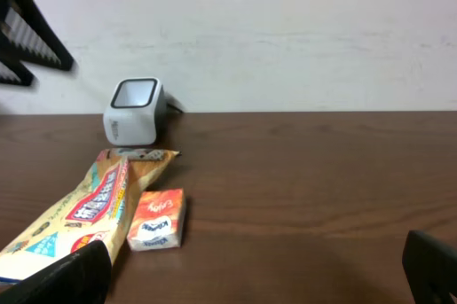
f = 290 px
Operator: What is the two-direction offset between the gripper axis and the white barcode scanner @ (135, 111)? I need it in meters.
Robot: left 0.193 m and down 0.055 m
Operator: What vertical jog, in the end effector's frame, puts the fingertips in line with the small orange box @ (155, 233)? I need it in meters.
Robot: down 0.117 m
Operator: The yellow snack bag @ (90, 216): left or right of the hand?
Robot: left
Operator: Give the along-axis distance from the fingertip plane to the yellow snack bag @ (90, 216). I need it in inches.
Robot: 6.9 in
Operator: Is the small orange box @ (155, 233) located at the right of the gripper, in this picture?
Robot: no
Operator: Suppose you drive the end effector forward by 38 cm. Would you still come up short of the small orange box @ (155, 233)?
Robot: no
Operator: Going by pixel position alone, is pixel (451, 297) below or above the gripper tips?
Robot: below
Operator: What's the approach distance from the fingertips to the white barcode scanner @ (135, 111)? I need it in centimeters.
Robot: 39.2 cm
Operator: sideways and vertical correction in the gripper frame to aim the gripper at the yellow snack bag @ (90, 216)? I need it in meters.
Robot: left 0.170 m and down 0.110 m
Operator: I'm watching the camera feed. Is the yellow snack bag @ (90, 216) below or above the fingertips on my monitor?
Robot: above
